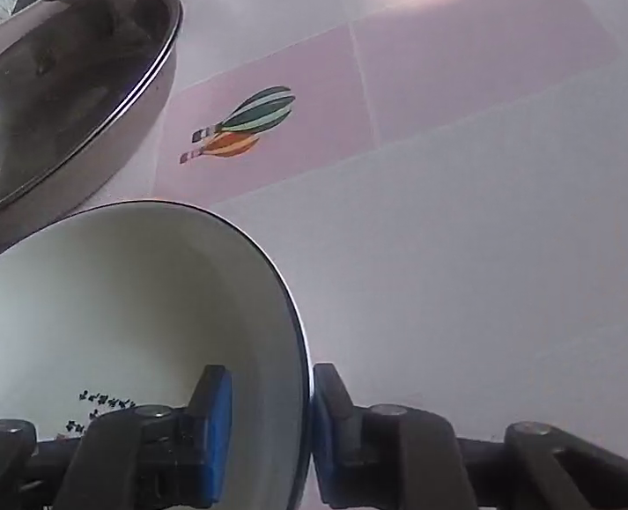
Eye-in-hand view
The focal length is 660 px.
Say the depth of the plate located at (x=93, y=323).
Roughly 18.8cm from the viewpoint.

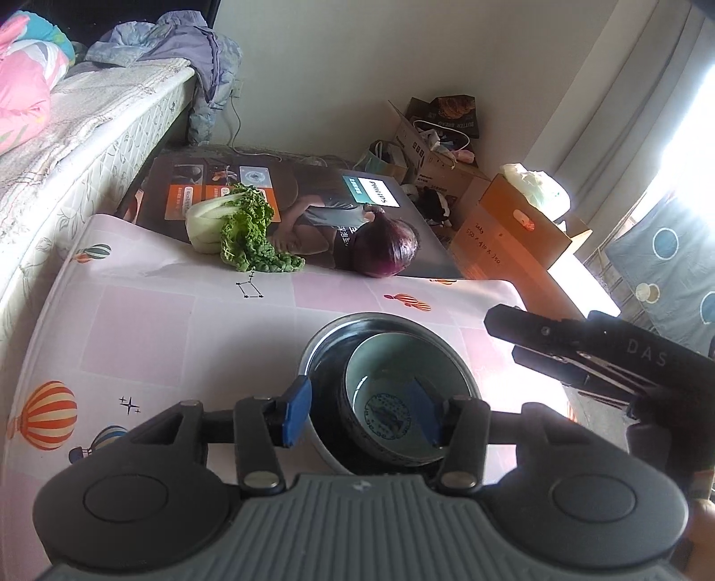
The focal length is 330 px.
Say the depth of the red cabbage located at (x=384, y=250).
Roughly 43.1cm from the viewpoint.

